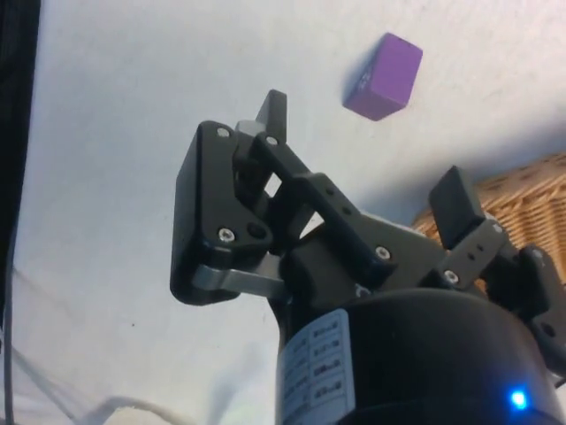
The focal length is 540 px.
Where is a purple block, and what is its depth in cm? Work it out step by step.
Pixel: (382, 92)
Endpoints: (368, 117), (410, 43)
Apparent span = sqrt((410 - 368)^2 + (117 - 43)^2) = 85 px
Actual span: about 5.7 cm
Depth = focal length * actual span / apparent span = 540 * 5.7 / 85 = 36.2 cm
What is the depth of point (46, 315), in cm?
53.6
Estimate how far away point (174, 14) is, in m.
0.353
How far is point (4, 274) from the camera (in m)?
0.502
